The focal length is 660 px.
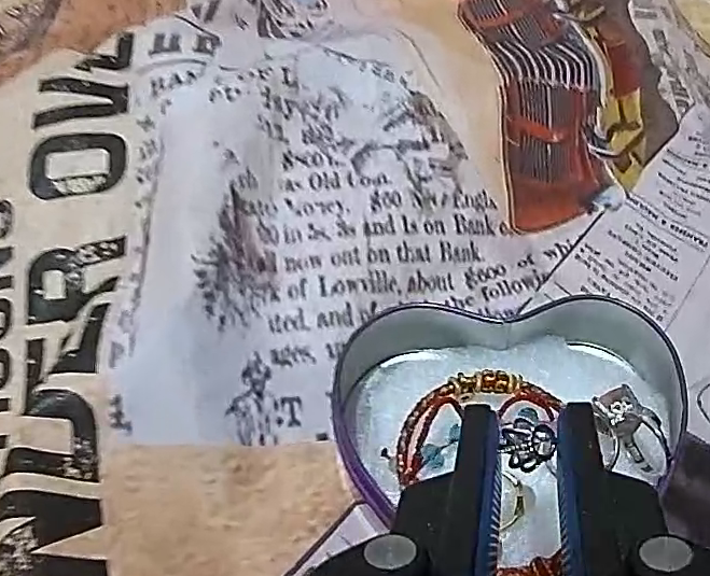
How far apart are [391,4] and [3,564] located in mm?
392

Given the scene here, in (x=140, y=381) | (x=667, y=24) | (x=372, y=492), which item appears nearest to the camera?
(x=372, y=492)

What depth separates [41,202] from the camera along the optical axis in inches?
8.87

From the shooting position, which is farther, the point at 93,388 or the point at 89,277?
the point at 89,277

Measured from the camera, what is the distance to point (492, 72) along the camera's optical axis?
28.9 cm

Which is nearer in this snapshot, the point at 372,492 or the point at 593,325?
the point at 372,492

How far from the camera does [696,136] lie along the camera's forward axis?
27.2 cm

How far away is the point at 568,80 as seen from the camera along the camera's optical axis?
297 mm

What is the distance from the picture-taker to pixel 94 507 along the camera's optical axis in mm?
167

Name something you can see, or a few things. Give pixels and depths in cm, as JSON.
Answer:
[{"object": "blanket", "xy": [274, 167], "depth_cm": 23.9}]

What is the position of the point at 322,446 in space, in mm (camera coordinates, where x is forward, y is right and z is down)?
(201, -11, 48)

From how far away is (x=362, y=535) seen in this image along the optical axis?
7.23 inches

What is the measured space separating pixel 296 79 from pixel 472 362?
0.138m

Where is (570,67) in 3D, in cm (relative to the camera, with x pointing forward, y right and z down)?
(30.4, 10.4, -11.1)

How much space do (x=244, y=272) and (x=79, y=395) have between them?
0.223 feet

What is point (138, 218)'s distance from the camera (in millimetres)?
224

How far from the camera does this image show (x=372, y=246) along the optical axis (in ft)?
0.755

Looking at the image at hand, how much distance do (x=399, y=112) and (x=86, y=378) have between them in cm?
15.7
